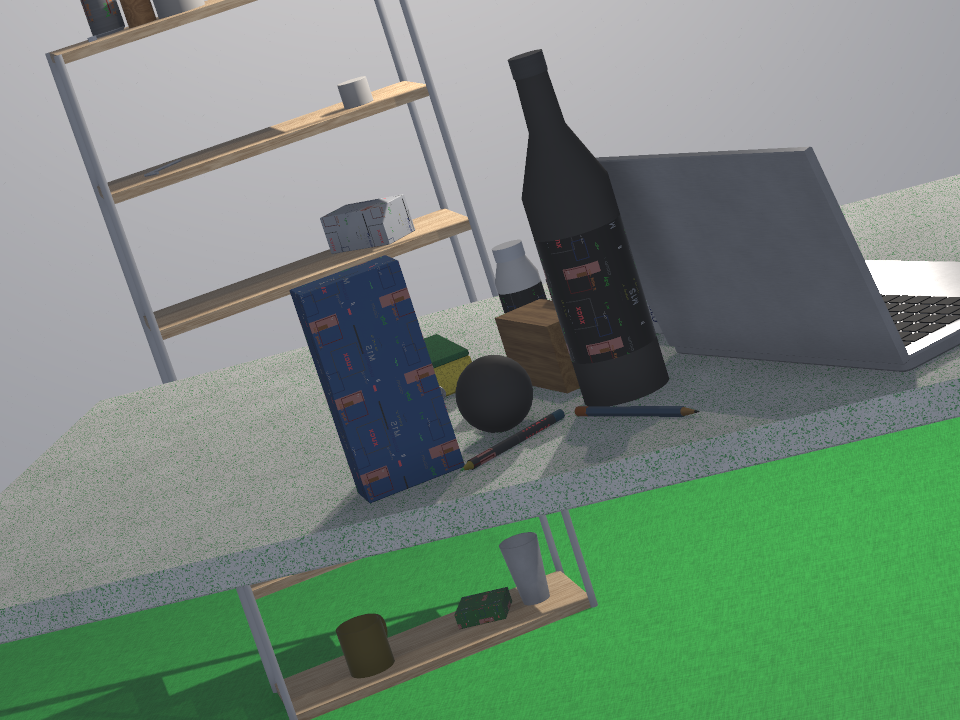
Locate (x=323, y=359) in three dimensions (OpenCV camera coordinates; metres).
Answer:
(-0.126, 0.000, 1.764)

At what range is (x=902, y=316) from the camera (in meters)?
1.793

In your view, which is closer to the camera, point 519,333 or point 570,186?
point 570,186

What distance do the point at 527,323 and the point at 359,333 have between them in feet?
0.751

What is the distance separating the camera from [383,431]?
178.7 cm

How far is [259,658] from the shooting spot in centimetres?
390.3

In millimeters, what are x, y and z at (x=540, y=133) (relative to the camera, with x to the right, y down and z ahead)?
(50, -188, 1814)

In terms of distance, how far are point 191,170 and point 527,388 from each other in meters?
1.612

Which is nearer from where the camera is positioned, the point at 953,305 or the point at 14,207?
the point at 953,305

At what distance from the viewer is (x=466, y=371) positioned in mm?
1859

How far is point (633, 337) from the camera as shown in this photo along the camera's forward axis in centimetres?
183.8

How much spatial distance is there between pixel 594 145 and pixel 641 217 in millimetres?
3586

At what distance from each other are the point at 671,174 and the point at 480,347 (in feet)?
1.526

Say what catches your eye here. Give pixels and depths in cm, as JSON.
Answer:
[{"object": "pencil", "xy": [634, 411], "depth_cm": 179.3}, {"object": "bottle", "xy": [584, 251], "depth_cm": 181.5}]

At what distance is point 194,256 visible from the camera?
5203 millimetres

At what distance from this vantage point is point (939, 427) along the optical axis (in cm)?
397.2

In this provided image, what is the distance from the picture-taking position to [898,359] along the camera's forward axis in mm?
1686
